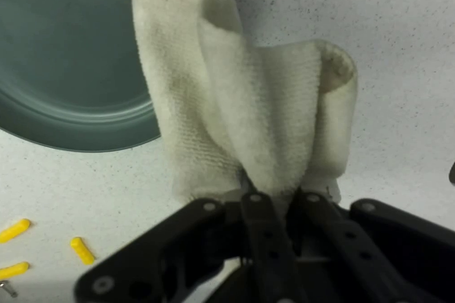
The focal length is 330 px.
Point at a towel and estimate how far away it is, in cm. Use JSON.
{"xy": [253, 104], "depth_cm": 13.4}
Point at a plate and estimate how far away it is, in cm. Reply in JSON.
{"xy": [25, 45], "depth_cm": 29.1}
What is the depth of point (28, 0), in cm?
26.9
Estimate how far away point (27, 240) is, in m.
0.461
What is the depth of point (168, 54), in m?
0.153
